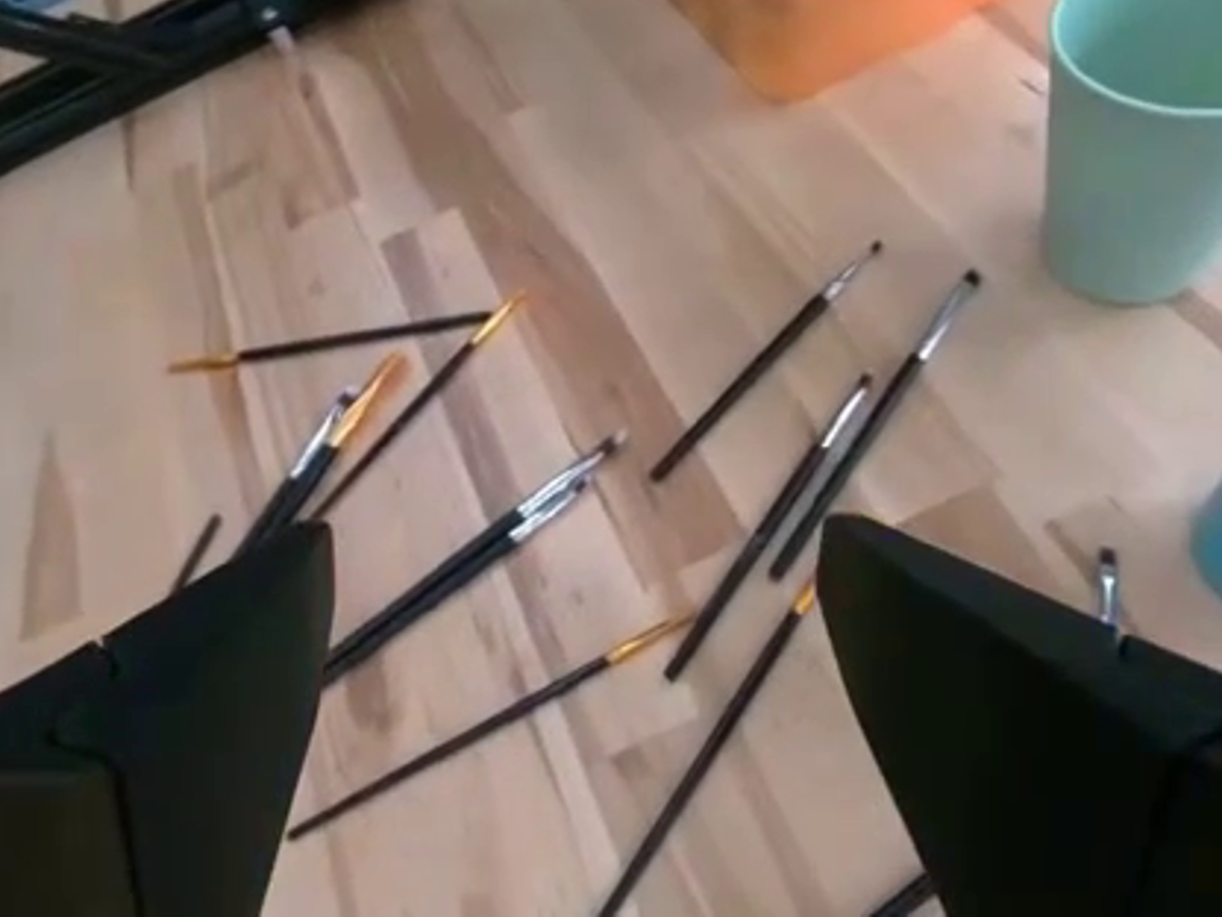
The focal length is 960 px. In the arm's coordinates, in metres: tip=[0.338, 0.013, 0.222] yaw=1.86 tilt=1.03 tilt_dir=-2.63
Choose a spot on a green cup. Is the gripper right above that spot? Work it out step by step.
Green cup: at (1220, 22)
Going straight down, the gripper lands at: (797, 879)
Error right in the image ≈ 0.185 m
Error up in the image ≈ 0.234 m
Image right, in the arm's axes = (cos(yaw), sin(yaw)) = (cos(1.86), sin(1.86)) = (-0.285, 0.958)
Image up, in the arm's axes = (-sin(yaw), cos(yaw)) = (-0.958, -0.285)
Move = error right × image right + error up × image up = 0.185 × (-0.285, 0.958) + 0.234 × (-0.958, -0.285) = (-0.277, 0.111) m
Target = tip + move = (0.338, 0.013) + (-0.277, 0.111) = (0.061, 0.124) m
Length of the move = √((-0.277)² + 0.111²) = 0.298 m
Lined up (within 0.02 m)? 0.298 ≥ 0.02, so no
